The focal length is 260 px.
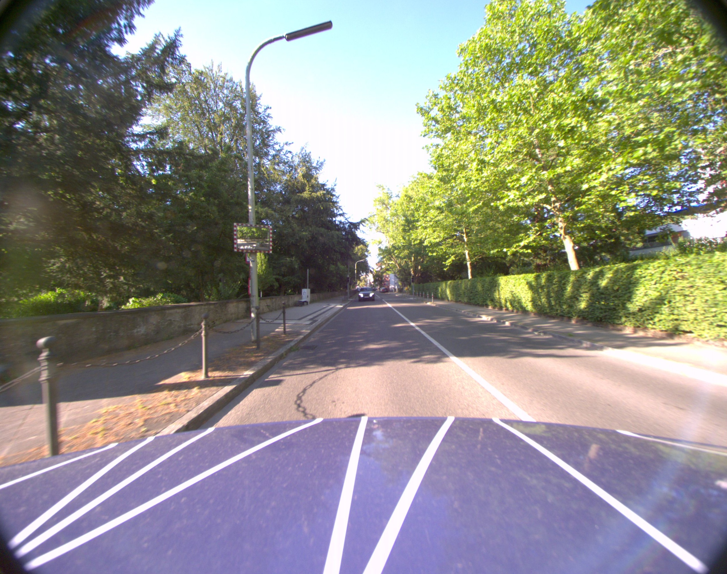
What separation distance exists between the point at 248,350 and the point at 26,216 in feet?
17.2

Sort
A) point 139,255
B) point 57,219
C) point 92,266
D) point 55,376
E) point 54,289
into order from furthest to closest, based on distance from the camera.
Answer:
point 139,255
point 92,266
point 54,289
point 57,219
point 55,376

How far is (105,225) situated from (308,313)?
32.1 feet

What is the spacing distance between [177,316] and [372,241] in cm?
6062

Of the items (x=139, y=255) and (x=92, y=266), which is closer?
(x=92, y=266)

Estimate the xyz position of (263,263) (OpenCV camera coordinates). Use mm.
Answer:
(-7677, -2022, 19303)

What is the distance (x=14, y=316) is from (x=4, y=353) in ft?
9.61

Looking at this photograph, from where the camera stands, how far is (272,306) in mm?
14715

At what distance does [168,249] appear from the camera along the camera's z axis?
819 cm

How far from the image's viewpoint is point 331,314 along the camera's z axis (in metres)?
14.8

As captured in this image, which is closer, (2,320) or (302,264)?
(2,320)

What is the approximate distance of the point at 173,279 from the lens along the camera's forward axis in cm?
867

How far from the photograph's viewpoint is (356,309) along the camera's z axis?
63.5 ft

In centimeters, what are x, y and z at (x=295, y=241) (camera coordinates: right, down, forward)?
(-631, -438, 2322)

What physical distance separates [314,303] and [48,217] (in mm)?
19622

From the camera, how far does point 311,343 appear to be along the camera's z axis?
26.2 ft

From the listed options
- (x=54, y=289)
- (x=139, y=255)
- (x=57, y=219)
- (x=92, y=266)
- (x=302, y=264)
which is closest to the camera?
(x=57, y=219)

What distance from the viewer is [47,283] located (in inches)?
210

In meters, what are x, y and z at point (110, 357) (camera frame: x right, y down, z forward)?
(-5.49, 1.46, 5.51)

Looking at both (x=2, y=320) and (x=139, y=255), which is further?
(x=139, y=255)

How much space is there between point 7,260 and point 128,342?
7.94ft

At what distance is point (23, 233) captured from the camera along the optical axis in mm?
5306

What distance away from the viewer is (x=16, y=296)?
5611 mm
